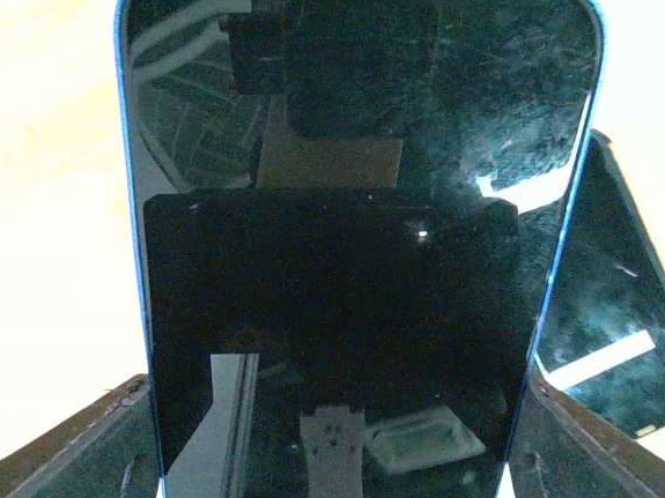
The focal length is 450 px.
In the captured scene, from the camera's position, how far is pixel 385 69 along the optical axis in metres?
0.068

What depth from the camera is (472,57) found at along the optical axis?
0.223 feet

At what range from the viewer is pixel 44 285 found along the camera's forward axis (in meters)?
0.227

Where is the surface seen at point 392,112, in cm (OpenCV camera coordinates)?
(0.9, -2.2, 7.1)

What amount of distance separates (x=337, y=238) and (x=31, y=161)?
0.213 meters

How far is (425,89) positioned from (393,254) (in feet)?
0.090

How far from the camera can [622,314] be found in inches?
8.52

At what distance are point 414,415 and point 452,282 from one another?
2.8 centimetres

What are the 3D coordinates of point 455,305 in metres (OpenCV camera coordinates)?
(0.022, 0.010, 0.082)

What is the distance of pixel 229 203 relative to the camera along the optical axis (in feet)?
0.245

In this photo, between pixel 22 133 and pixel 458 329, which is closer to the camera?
pixel 458 329

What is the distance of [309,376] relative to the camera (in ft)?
0.278

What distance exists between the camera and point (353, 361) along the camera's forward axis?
8.4 centimetres

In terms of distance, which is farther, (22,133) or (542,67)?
(22,133)

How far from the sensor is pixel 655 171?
22.1 cm

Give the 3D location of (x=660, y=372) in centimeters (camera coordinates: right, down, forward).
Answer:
(16.0, 6.0, 21.9)

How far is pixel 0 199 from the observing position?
22.4 centimetres

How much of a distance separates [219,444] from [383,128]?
6.7cm

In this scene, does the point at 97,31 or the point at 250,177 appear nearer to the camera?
the point at 250,177

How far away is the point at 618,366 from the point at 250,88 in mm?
228
